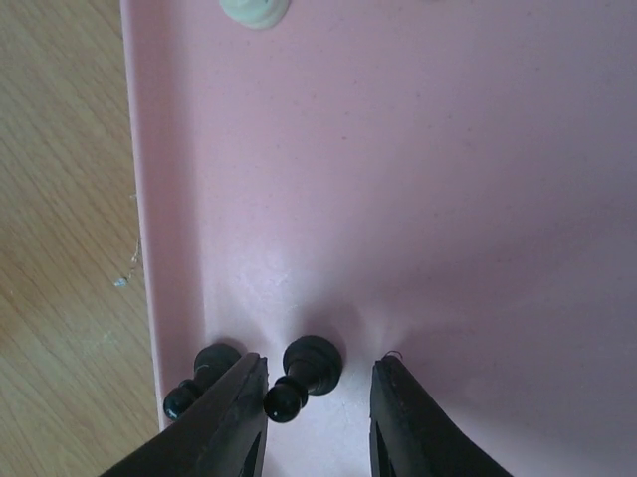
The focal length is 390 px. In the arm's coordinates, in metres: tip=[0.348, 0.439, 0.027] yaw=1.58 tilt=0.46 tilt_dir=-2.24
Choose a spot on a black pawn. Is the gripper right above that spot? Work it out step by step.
Black pawn: pixel (313, 362)
Spot straight below the gripper: (323, 375)
Gap right in the picture ≈ -0.003 m
Gap up in the picture ≈ 0.003 m
Picture right, in the arm's axes = (cos(yaw), sin(yaw)) = (cos(1.58), sin(1.58)) = (-0.009, 1.000)
Picture up, in the arm's axes = (-sin(yaw), cos(yaw)) = (-1.000, -0.009)
Move = gap right * picture right + gap up * picture up = -0.003 * (-0.009, 1.000) + 0.003 * (-1.000, -0.009) = (-0.003, -0.003) m
Goal = tip + move = (0.348, 0.439) + (-0.003, -0.003) = (0.345, 0.436) m
Length of the move = sqrt((-0.003)^2 + (-0.003)^2) = 0.004 m
Lined up (within 0.02 m)? 0.004 < 0.02, so yes
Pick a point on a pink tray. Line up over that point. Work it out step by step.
Pink tray: pixel (381, 176)
Spot straight below the gripper: (323, 375)
Gap right in the picture ≈ 0.011 m
Gap up in the picture ≈ 0.048 m
Picture right, in the arm's axes = (cos(yaw), sin(yaw)) = (cos(1.58), sin(1.58)) = (-0.009, 1.000)
Picture up, in the arm's axes = (-sin(yaw), cos(yaw)) = (-1.000, -0.009)
Move = gap right * picture right + gap up * picture up = 0.011 * (-0.009, 1.000) + 0.048 * (-1.000, -0.009) = (-0.048, 0.011) m
Goal = tip + move = (0.348, 0.439) + (-0.048, 0.011) = (0.300, 0.450) m
Length of the move = sqrt((-0.048)^2 + 0.011^2) = 0.049 m
Lined up before moving (within 0.02 m)? 0.049 >= 0.02, so no
